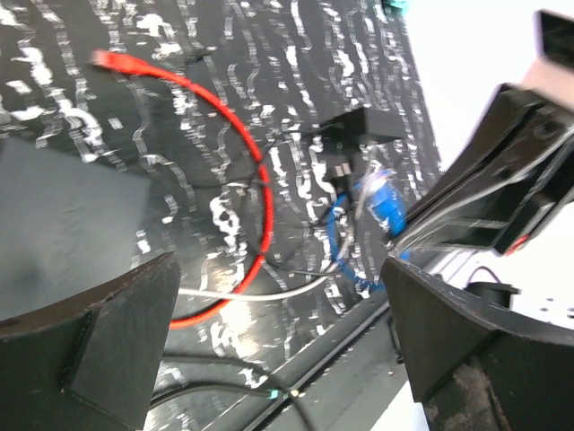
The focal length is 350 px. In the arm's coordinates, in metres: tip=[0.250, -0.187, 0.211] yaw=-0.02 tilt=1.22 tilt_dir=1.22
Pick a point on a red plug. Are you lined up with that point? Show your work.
Red plug: at (118, 62)
Going straight down, the gripper lands at: (127, 278)
Gap right in the picture ≈ -0.034 m
Gap up in the picture ≈ 0.184 m
Picture right, in the arm's axes = (cos(yaw), sin(yaw)) = (cos(-0.02), sin(-0.02)) = (1.000, -0.020)
Picture up, in the arm's axes = (-sin(yaw), cos(yaw)) = (0.020, 1.000)
Move = gap right × picture right + gap up × picture up = -0.034 × (1.000, -0.020) + 0.184 × (0.020, 1.000) = (-0.030, 0.185) m
Target = tip + move = (0.250, -0.187) + (-0.030, 0.185) = (0.220, -0.002) m
Distance to move = √((-0.030)² + 0.185²) = 0.187 m
Lined up (within 0.02 m)? 0.187 ≥ 0.02, so no
